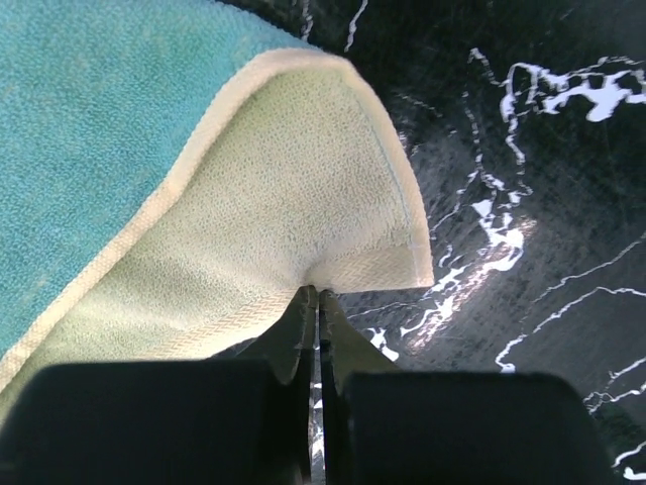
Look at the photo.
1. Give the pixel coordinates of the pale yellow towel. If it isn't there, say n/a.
(252, 192)
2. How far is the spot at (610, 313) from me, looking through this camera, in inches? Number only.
6.1
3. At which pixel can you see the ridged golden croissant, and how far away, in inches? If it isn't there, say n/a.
n/a
